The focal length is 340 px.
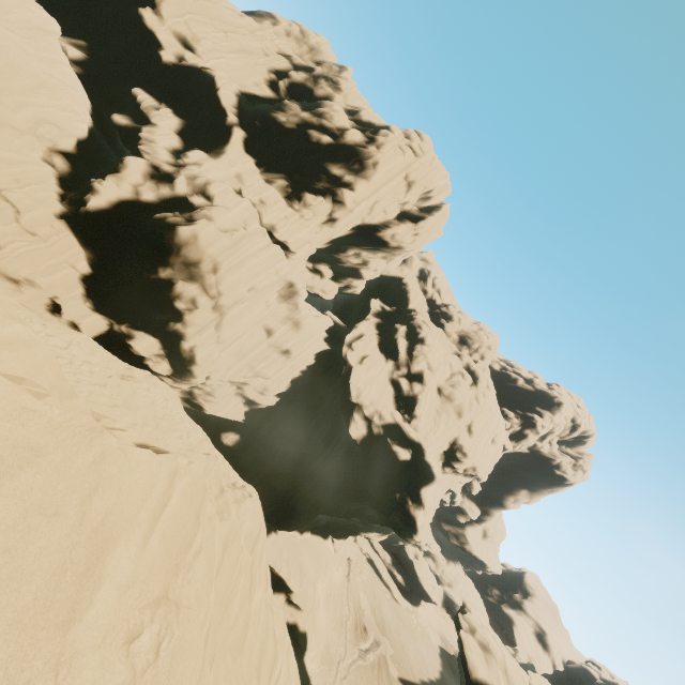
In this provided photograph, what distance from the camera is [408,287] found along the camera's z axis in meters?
54.8

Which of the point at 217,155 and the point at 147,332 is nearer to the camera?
the point at 147,332

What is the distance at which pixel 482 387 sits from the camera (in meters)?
45.6

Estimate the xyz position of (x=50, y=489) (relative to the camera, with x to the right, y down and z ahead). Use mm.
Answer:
(-2761, 1393, 3242)

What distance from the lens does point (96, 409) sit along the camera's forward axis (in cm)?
1208

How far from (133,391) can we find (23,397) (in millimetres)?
13529

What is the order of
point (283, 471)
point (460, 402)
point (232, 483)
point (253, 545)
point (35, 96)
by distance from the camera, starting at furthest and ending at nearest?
point (460, 402) → point (283, 471) → point (35, 96) → point (232, 483) → point (253, 545)

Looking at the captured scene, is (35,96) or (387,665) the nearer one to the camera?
(35,96)

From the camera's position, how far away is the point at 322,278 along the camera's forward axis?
46719 mm

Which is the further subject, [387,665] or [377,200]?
[387,665]

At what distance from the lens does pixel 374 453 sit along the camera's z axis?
112 feet

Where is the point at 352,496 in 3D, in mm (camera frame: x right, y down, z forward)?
(1008, 15219, 33938)

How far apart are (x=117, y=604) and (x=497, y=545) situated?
93.4 m

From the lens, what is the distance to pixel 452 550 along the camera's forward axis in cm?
7750

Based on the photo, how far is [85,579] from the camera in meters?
3.26

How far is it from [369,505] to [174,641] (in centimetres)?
3337

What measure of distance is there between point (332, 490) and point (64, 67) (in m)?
41.4

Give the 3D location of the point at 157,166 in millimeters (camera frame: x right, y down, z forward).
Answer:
(-14142, -13486, 26234)

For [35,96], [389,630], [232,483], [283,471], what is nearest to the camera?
[232,483]

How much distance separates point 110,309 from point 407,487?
2987 centimetres

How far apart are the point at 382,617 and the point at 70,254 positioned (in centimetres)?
5847

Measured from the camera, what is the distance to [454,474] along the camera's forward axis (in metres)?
43.6

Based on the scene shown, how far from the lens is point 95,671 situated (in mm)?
3002
